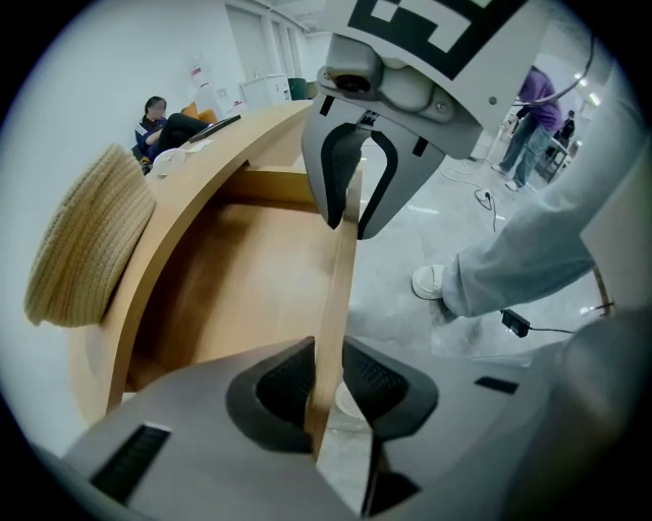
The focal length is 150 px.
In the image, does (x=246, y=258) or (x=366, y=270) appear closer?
(x=246, y=258)

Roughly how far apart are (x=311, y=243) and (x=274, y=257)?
0.161 feet

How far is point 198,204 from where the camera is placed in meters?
0.125

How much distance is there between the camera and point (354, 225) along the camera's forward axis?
0.136 metres

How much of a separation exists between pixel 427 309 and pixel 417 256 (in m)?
0.215

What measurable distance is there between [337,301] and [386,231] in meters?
0.605

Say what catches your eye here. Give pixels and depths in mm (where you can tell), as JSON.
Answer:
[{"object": "curved bench", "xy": [205, 168], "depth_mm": 154}, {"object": "woven hat", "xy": [87, 245]}]

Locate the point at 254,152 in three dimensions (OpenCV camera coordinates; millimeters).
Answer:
(-107, -162, 187)

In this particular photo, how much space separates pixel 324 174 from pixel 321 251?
0.095 metres

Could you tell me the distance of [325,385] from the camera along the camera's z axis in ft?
0.293

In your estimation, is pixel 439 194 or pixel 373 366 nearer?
pixel 373 366

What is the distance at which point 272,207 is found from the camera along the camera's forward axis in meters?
0.217

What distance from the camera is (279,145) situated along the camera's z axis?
0.855ft

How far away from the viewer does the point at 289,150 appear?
1.029ft

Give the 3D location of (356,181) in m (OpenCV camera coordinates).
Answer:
(0.032, -0.087, 0.154)

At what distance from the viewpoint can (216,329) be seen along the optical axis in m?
0.147

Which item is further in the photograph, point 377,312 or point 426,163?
point 377,312

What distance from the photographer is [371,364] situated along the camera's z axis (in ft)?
0.225
